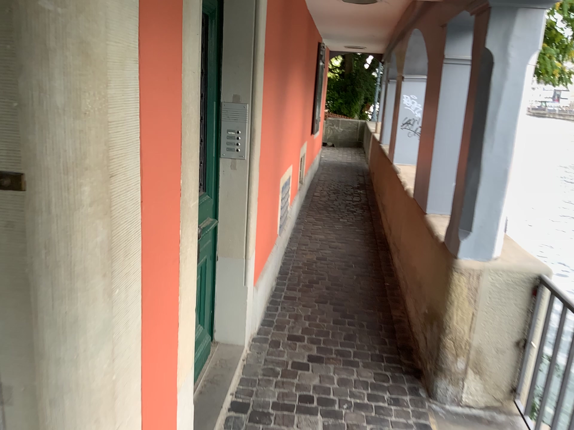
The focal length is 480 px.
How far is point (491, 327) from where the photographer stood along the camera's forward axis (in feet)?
7.54

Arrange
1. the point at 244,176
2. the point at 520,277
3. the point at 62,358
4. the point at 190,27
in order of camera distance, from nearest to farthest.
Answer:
1. the point at 62,358
2. the point at 190,27
3. the point at 520,277
4. the point at 244,176

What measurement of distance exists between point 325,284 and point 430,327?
4.15 feet

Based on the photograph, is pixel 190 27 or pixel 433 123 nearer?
pixel 190 27

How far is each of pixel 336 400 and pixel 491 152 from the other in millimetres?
1368

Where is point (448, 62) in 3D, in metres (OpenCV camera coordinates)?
(0.99, -0.91, 2.86)

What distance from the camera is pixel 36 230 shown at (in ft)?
2.66

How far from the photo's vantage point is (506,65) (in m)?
2.02

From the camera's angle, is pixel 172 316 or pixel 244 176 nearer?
pixel 172 316

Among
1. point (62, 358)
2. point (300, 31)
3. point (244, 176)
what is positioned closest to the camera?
point (62, 358)

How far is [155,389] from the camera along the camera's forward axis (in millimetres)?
1234

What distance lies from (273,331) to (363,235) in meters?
2.30

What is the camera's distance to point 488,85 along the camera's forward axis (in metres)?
2.06

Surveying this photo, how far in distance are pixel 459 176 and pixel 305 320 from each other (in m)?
1.41

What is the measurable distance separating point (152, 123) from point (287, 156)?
295 cm

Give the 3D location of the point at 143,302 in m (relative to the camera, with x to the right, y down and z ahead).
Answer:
(-0.32, 0.20, 1.10)

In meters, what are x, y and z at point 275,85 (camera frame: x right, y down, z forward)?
(-0.04, -0.85, 3.10)

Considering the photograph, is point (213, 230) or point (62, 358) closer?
point (62, 358)

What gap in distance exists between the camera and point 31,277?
0.84 m

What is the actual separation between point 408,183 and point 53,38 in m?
3.62

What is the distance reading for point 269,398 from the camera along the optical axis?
90.4 inches

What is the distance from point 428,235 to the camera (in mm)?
2711

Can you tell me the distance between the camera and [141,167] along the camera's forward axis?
40.0 inches
